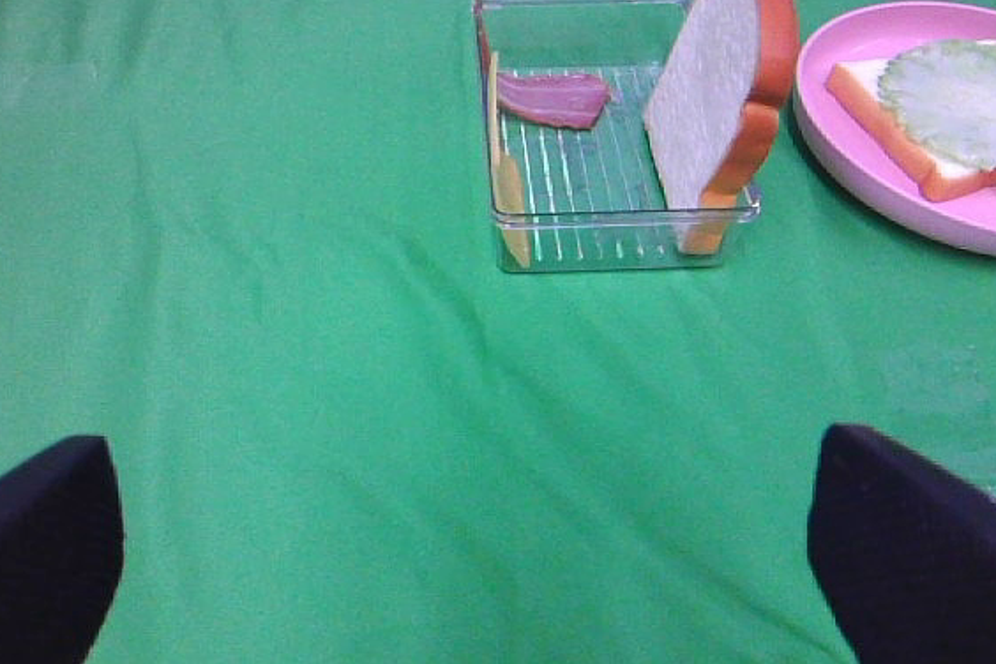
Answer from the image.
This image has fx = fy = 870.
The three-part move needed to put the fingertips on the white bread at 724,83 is 5.0 inches right, 0.2 inches up and 12.4 inches forward.
